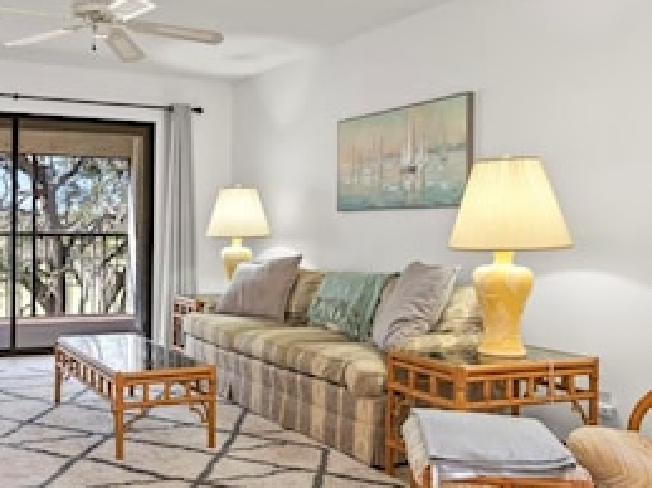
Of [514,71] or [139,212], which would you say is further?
[139,212]

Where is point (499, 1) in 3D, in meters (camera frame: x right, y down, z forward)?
(0.92, -1.33, 4.52)

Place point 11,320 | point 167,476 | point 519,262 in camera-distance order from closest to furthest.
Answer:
1. point 167,476
2. point 519,262
3. point 11,320

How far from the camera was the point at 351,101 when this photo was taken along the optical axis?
5715 millimetres

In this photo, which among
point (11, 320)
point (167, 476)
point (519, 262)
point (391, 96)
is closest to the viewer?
point (167, 476)

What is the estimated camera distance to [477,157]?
4.68m

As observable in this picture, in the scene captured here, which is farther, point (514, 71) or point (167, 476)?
point (514, 71)

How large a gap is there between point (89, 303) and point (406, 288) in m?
3.65

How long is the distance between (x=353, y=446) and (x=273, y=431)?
0.59 metres

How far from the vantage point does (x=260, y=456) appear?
3.80 meters

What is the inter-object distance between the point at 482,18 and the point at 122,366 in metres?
2.78

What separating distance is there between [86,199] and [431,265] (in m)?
3.53

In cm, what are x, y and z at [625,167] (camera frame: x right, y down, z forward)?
(133, -35, 385)

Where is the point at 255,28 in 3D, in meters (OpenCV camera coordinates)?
(-0.50, -1.46, 5.34)

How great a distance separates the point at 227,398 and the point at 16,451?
161cm

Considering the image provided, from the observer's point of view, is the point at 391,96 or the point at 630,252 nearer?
the point at 630,252

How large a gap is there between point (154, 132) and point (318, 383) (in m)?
3.56

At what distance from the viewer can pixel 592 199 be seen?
158 inches

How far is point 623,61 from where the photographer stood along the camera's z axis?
12.7 ft

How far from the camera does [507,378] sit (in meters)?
3.54

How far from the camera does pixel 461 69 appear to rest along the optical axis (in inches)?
188

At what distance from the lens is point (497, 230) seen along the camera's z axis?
356 centimetres

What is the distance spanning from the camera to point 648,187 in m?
3.75
